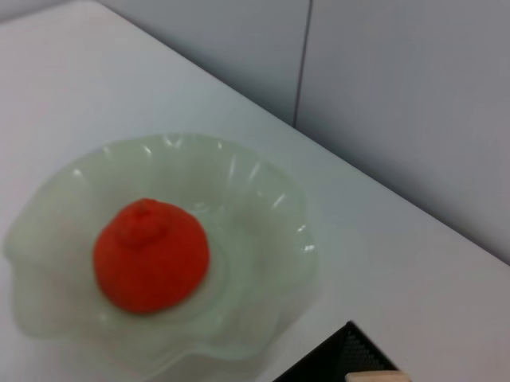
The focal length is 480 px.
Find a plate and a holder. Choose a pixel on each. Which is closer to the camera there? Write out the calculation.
Plate: at (272, 207), depth ≈ 43.4 cm
Holder: at (331, 367), depth ≈ 26.2 cm
Depths: 26.2 < 43.4
Answer: holder
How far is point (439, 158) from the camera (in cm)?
43.0
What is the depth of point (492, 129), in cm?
38.0
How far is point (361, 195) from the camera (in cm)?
46.4
